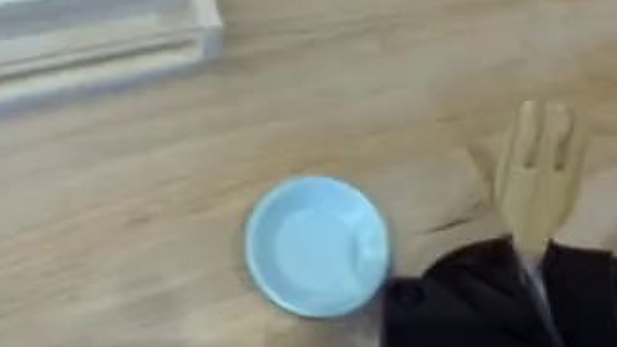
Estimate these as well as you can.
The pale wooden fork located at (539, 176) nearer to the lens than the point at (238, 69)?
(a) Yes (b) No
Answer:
a
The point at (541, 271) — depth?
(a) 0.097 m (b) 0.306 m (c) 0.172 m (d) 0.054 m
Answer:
c
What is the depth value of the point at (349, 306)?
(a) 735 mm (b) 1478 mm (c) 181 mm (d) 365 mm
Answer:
d
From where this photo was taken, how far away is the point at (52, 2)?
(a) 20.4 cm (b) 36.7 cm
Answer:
b
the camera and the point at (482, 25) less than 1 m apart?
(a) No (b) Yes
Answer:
b
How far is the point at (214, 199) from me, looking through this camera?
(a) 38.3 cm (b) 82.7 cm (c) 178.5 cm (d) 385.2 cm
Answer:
a
